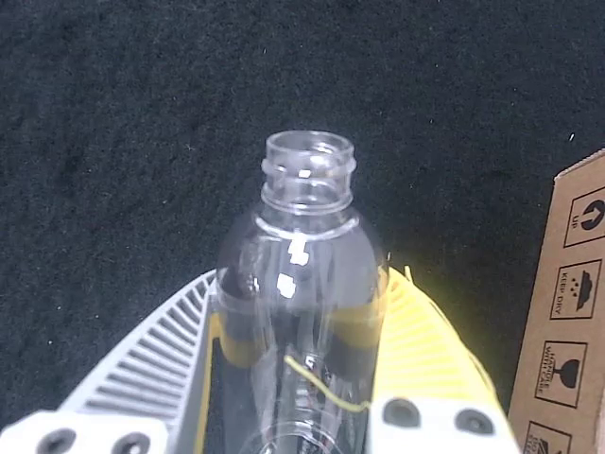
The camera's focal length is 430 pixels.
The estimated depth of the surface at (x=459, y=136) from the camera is 20.1 cm.
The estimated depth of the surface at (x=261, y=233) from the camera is 10.8 cm.
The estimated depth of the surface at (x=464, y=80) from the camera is 20.8 cm.
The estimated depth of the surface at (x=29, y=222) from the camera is 17.7 cm.
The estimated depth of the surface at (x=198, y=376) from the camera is 9.4 cm.
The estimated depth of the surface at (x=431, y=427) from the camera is 7.5 cm.
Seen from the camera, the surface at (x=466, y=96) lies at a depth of 20.6 cm.
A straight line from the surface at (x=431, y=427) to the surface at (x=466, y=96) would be 17.3 cm long.
